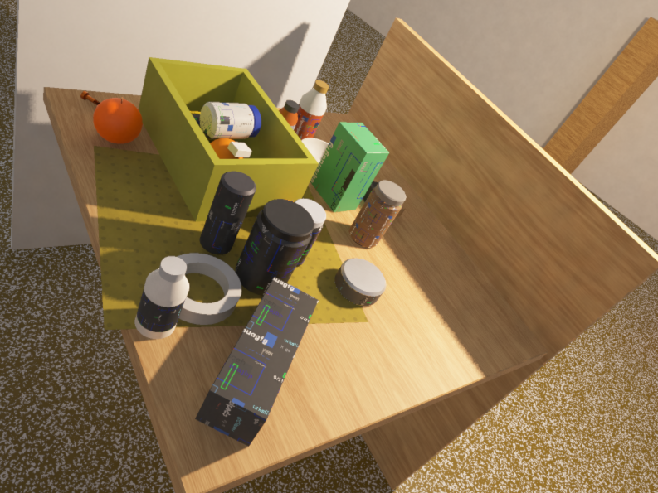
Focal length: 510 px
What's the camera depth reading for the surface at (406, 84)? 121.9 centimetres
Between the box at (258, 364) and the bottle at (311, 110), how much farther out is the latter? 46.9 centimetres
closer to camera: the jar at (274, 244) or the surface at (372, 330)? the jar at (274, 244)
Measure how far the jar at (274, 244) and the box at (258, 364) are from each other. 17.4 centimetres
